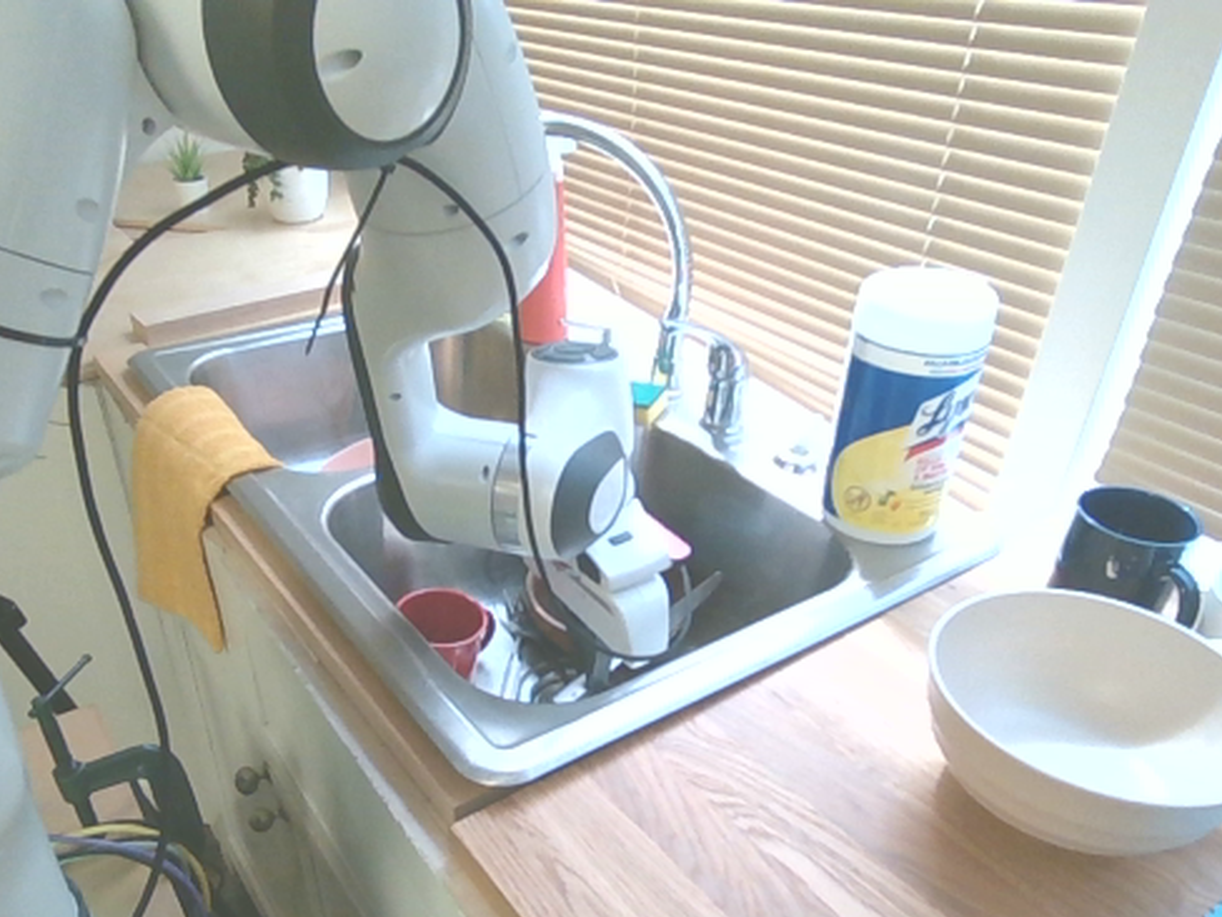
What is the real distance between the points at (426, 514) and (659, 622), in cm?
21.3
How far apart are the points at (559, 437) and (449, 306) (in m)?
0.167
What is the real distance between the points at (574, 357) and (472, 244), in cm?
21.4
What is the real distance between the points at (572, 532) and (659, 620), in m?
0.144
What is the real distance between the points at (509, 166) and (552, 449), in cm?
21.3
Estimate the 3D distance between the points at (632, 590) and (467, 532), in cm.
15.1
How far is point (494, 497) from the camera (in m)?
0.700
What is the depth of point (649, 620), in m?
0.805
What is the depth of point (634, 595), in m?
0.797
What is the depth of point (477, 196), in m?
0.511
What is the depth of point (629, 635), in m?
0.803
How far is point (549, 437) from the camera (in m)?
0.701
